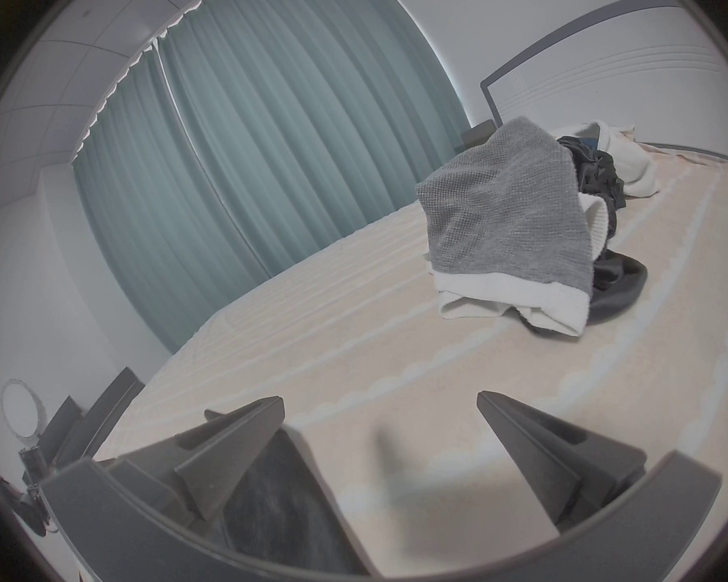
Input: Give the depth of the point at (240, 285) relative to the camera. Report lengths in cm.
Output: 150.1 cm.
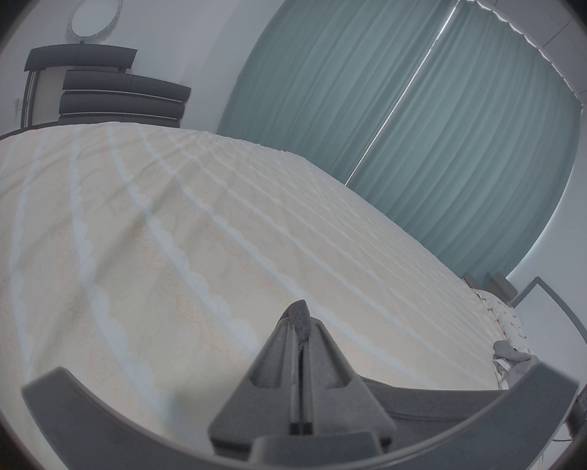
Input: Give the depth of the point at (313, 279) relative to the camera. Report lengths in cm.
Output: 21.8 cm.
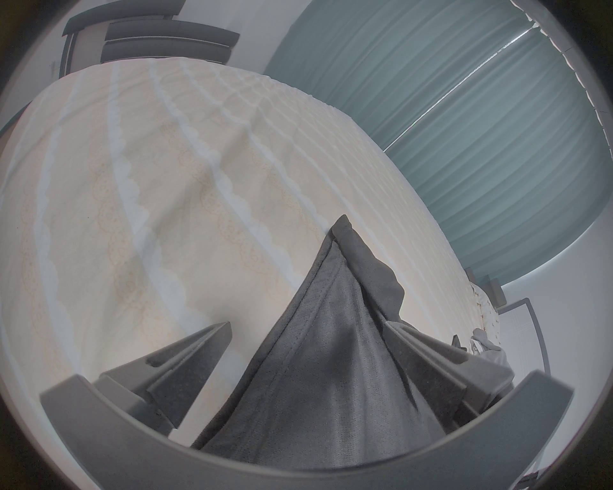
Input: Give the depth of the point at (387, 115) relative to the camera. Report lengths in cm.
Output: 103.2 cm.
